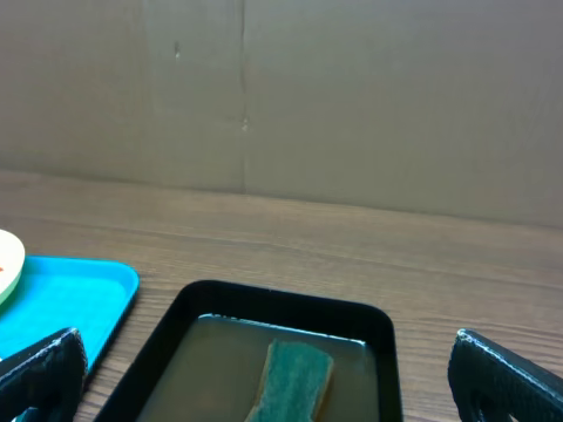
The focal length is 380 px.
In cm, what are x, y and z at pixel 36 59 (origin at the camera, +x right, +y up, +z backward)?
(-40.2, 25.0, -60.2)

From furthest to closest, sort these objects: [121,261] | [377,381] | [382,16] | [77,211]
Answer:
[77,211], [382,16], [121,261], [377,381]

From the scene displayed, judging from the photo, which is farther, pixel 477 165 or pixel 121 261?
pixel 477 165

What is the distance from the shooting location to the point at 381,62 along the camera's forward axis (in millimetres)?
526

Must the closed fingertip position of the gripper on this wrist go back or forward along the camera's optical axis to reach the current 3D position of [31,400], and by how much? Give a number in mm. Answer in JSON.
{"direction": "back", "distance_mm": 22}

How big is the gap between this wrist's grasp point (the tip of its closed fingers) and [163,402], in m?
0.232

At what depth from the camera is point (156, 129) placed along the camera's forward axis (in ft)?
2.047

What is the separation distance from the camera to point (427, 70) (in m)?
0.522

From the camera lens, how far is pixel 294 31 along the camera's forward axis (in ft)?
1.723

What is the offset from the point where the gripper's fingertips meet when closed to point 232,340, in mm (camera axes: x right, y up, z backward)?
(-40, -82, -247)

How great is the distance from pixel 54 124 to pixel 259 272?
1.584ft

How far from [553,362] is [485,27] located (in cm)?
39.5

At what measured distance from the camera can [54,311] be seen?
36.2cm

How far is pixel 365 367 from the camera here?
0.321 meters

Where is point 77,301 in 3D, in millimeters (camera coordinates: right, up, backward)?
(-207, -93, -377)

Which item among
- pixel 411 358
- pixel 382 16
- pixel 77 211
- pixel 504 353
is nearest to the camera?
pixel 504 353

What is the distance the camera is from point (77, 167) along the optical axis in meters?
0.683

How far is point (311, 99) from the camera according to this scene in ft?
1.848

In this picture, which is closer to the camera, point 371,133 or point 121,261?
point 121,261

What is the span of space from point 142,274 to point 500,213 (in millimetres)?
527

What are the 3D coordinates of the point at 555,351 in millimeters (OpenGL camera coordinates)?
(252, -129, -359)

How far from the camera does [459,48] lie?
504 millimetres

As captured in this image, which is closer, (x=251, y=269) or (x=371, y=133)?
(x=251, y=269)

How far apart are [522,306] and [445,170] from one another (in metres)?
0.231

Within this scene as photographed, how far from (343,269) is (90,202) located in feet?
1.350

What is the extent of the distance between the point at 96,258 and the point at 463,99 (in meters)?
0.527

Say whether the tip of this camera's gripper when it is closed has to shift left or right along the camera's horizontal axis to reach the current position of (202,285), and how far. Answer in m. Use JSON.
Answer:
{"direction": "left", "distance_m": 0.070}
